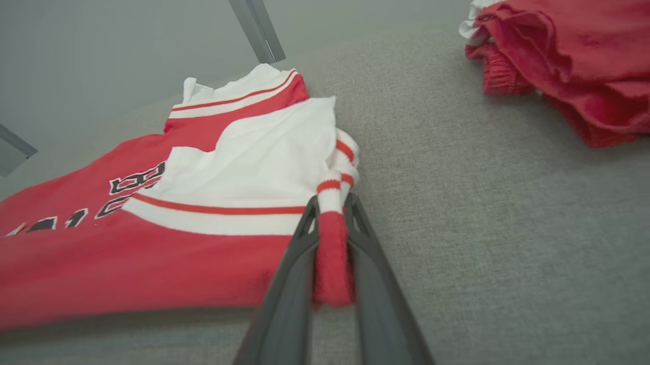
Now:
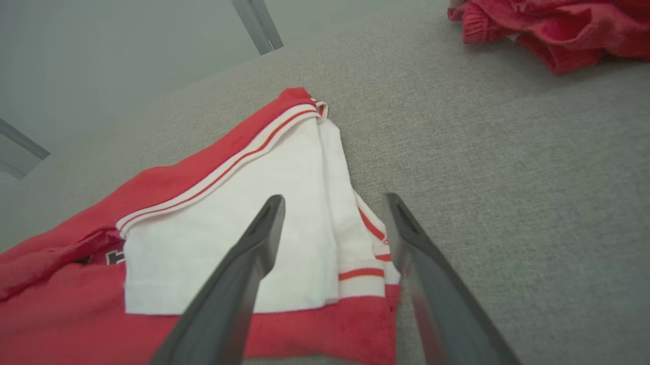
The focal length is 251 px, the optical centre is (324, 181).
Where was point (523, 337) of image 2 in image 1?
out of view
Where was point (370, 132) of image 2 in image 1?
[377, 197]
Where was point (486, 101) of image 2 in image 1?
[510, 174]
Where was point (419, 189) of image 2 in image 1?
[433, 285]
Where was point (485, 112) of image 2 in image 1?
[509, 188]
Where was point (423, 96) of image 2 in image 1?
[438, 156]
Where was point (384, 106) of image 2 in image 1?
[393, 163]
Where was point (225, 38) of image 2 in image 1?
[221, 39]
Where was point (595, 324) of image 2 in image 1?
out of view
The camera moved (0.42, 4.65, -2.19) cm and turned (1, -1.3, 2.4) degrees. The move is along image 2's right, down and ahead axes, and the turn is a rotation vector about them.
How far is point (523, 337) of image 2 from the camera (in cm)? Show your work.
In image 1: out of view, so can't triangulate
Estimated depth ≈ 9.5 cm
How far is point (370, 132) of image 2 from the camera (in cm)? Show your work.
In image 1: (377, 197)
Lens distortion: small
Corrected for the turn = (377, 197) rotated by (-1, 1.3, -2.4) degrees = (384, 199)
Shift in y = 199 − 132 = 67 px
Pixels from centre = 199 − 181 = 18 px
Depth = (focal length × move down − pixels from centre × move ahead) ÷ shift = (251 × 4.65 − 18 × (-2.19)) ÷ 67 = (1167.15 − (-39.42)) ÷ 67 = 1206.57 ÷ 67 = 18.0 cm
